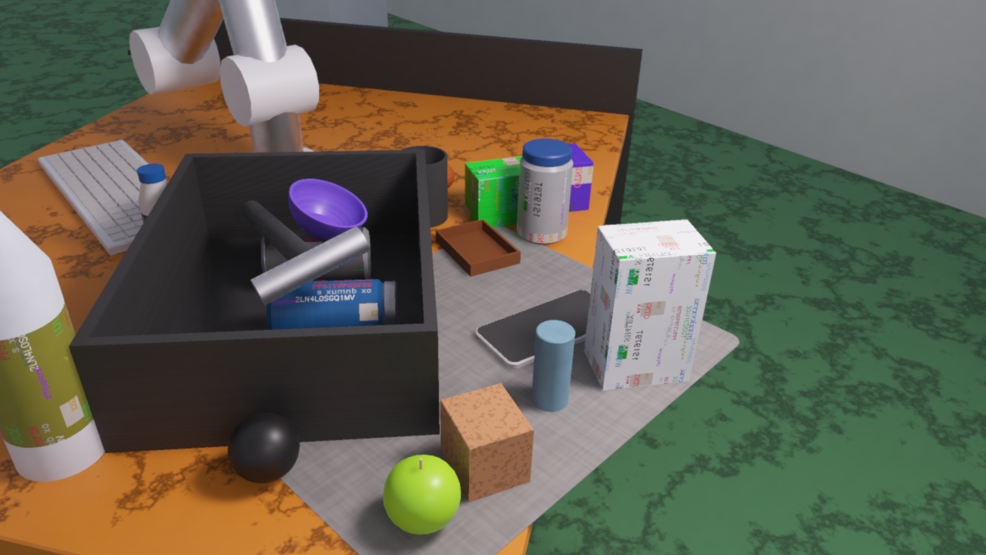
**Question:** From the phone at (522, 324), how far is the ball at (263, 448)? Use cm. Digits only.
**Answer:** 32.9

**Question:** Distance, the bowl at (325, 208) to the box at (646, 303)? Use cm. Digits only.
**Answer:** 40.8

**Question:** Looking at this photo, what's the depth of the phone at (522, 324)? Use cm. Digits only.
**Answer:** 84.7

**Question:** From this vantage point, how far off is the ball at (263, 448)? Use cm. Digits only.
**Answer:** 62.0

**Question:** How much larger is the depth of the bowl at (325, 208) than that of pixel (446, 391)? Use cm. Digits only.
**Answer:** 14.4

**Question:** In this picture, how far from the camera is the box at (646, 303)? Use cm. Digits only.
**Answer:** 71.8

**Question:** how far away is pixel (710, 454) from pixel (80, 438)
Use cm. Digits only.
**Answer:** 130.7

